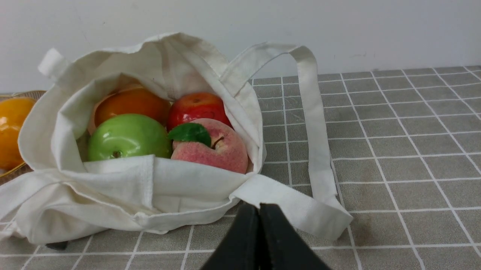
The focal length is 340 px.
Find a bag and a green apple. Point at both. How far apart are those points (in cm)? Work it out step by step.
Bag: at (147, 193), depth ≈ 27.3 cm
Green apple: at (130, 135), depth ≈ 29.3 cm
Offset across the image ≈ 5.1 cm
Depth offset = 29.3 − 27.3 = 2.0 cm
Distance = √(offset across the image² + depth offset²) = √(5.1² + 2.0²) = 5.5 cm
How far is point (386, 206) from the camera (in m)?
0.303
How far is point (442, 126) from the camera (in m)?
0.400
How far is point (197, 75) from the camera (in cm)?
35.4
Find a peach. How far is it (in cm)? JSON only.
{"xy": [224, 156], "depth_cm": 30.4}
